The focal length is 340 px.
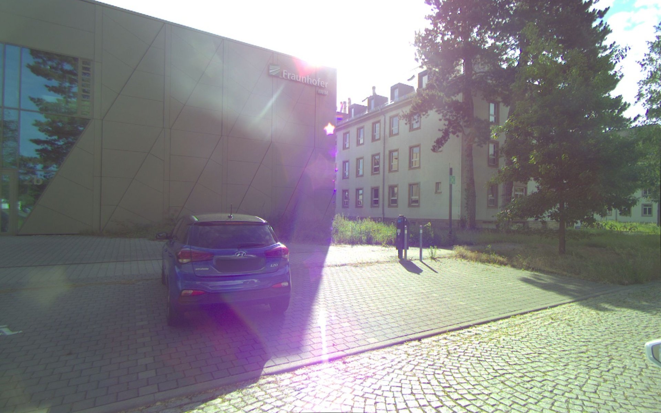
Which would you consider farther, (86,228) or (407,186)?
(407,186)

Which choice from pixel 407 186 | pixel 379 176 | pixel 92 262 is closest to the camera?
pixel 92 262

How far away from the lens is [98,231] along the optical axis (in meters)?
14.4

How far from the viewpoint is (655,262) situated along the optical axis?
9817 millimetres

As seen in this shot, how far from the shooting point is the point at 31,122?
1224 inches

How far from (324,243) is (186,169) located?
8.30 m

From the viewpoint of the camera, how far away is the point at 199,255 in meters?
4.49

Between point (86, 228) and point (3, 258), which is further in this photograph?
point (86, 228)

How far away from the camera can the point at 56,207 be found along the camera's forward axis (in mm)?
14239

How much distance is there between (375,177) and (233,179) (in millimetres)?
21149

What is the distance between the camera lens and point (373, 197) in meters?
41.4

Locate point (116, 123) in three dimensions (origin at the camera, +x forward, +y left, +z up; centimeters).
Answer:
(1533, 979, 371)

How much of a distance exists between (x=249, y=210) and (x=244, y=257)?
14.2 meters

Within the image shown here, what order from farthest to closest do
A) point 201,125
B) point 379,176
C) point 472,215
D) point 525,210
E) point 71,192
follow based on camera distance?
point 379,176, point 472,215, point 201,125, point 71,192, point 525,210

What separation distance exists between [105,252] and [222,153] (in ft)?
29.4

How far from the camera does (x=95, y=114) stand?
1492 cm

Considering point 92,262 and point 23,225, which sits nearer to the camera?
point 92,262

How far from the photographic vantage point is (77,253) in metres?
9.40

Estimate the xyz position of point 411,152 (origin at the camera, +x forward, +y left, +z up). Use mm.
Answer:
(33539, -7815, 5398)

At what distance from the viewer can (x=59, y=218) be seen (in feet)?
46.9

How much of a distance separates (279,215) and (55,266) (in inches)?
376

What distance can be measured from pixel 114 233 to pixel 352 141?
29.9m

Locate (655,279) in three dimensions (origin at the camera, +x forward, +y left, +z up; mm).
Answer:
(8717, -8299, -1734)
